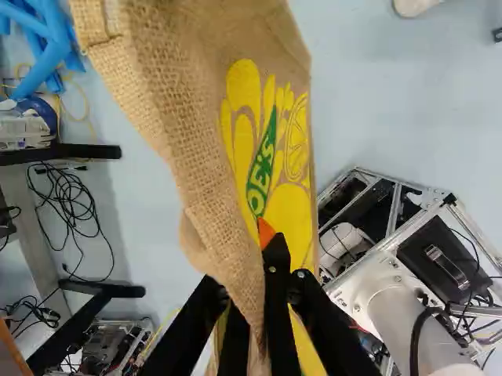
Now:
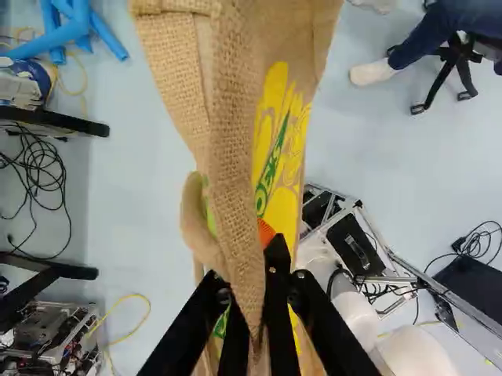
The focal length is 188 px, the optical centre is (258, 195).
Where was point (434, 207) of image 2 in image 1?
out of view
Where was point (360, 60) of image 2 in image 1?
out of view
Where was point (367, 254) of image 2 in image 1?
[465, 271]
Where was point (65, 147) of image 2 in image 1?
[87, 176]
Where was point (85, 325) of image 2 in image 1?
[141, 341]
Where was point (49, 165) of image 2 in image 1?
[78, 196]
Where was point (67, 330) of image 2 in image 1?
[124, 349]
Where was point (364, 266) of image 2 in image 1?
[460, 286]
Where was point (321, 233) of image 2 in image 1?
[389, 252]
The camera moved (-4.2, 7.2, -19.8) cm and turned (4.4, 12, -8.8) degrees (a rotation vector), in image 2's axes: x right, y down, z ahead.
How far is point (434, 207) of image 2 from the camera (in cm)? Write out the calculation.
In image 1: out of view, so can't triangulate
Estimated depth ≈ 136.9 cm
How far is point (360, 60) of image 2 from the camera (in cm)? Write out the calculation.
In image 1: out of view, so can't triangulate
Estimated depth ≈ 110.1 cm
